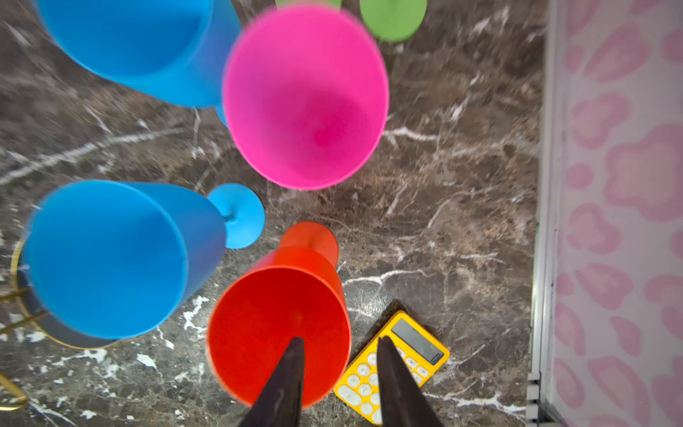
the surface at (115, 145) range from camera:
27.9 cm
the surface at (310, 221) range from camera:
29.4 cm
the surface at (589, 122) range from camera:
30.6 cm
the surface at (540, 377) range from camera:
35.3 cm
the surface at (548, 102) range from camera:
30.1 cm
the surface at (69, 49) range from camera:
11.4 cm
